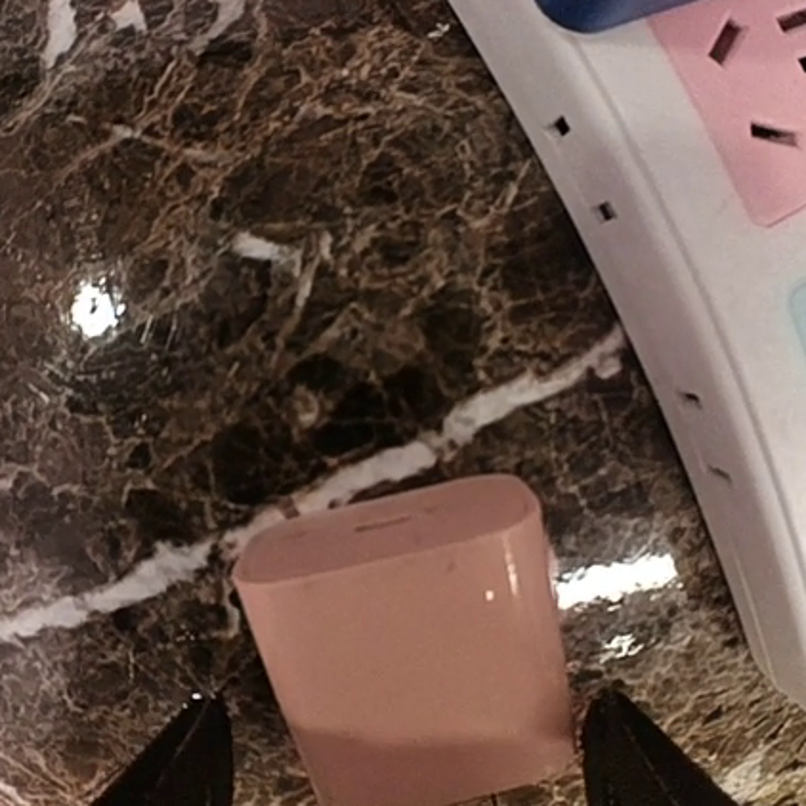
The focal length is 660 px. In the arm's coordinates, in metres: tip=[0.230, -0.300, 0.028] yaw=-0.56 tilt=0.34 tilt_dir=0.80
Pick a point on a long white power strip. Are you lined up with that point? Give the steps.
Long white power strip: pixel (805, 230)
Spot straight below the gripper: (416, 731)
Error right in the picture: about 0.050 m
Error up in the picture: about 0.074 m
Picture right, in the arm's axes = (cos(yaw), sin(yaw)) = (cos(-0.56), sin(-0.56)) = (0.847, -0.531)
Picture up, in the arm's axes = (-sin(yaw), cos(yaw)) = (0.531, 0.847)
Move = error right * picture right + error up * picture up = 0.050 * (0.847, -0.531) + 0.074 * (0.531, 0.847) = (0.082, 0.036) m
Goal = tip + move = (0.230, -0.300) + (0.082, 0.036) = (0.312, -0.264) m
Distance to move = sqrt(0.082^2 + 0.036^2) = 0.090 m
Lined up (within 0.02 m)? 0.090 >= 0.02, so no
